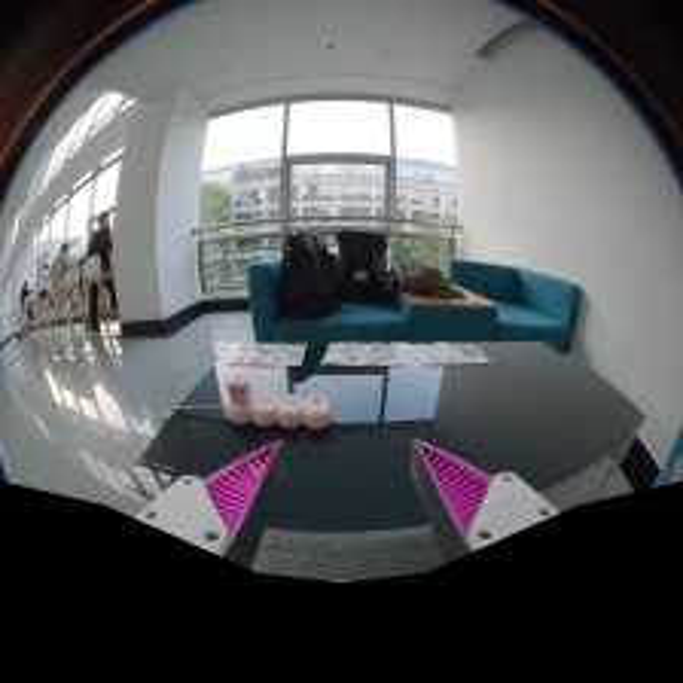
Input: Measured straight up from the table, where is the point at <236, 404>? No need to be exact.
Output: 39 mm.
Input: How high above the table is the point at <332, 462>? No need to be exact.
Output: 0 mm.
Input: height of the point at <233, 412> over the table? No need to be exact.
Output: 29 mm.
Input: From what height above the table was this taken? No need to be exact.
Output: 304 mm.
